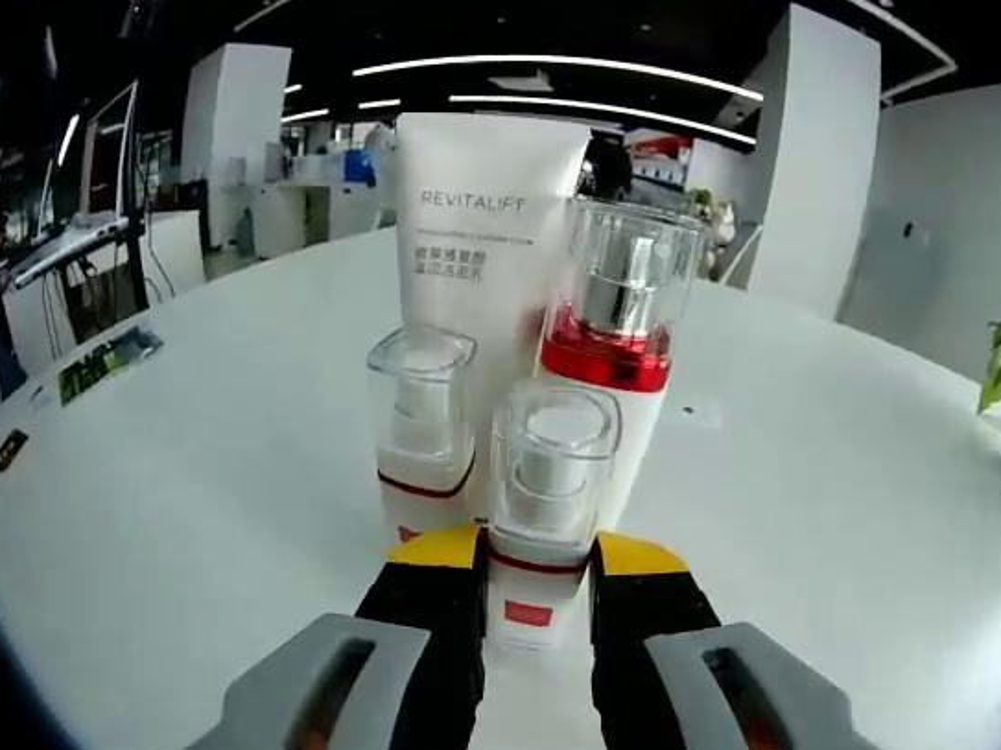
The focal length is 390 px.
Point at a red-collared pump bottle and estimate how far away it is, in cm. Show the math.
Pixel: (633, 255)
Opposite edges: (543, 349), (669, 378)
Size in the image = sqrt((669 - 543)**2 + (378 - 349)**2) = 129 px
True size ~ 3.6 cm
Distance = focal length * true size / size in the image = 390 * 3.6 / 129 = 10.9 cm
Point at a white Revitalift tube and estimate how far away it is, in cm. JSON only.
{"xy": [485, 181], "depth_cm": 10.4}
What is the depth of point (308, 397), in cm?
26.4
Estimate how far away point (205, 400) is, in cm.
22.9
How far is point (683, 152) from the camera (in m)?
4.595
